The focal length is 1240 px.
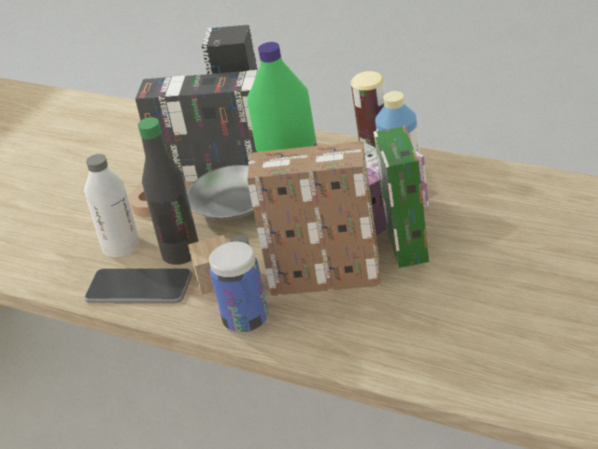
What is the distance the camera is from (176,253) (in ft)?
6.031

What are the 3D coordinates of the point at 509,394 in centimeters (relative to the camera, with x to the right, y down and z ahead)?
(26.1, 21.0, 153.9)

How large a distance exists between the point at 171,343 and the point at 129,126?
0.588m

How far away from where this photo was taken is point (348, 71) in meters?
3.462

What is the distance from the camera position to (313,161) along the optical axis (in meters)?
1.648

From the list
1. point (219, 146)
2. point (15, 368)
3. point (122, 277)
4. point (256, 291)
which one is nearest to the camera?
point (256, 291)

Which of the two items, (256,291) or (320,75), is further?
(320,75)

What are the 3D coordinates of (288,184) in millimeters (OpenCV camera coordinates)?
(-14, -53, 1643)

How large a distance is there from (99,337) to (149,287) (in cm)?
93.3

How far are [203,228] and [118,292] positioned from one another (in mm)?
184

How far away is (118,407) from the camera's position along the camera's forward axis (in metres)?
2.511

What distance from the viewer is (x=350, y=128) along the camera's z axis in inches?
126.92

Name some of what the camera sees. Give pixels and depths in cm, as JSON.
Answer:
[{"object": "box", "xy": [402, 195], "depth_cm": 169.5}, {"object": "can", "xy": [367, 103], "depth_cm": 193.7}]

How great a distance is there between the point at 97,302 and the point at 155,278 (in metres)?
0.091

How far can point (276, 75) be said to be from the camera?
5.578 ft

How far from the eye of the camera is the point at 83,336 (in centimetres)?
270.7

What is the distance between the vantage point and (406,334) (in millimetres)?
1654

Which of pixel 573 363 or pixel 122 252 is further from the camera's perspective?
pixel 122 252
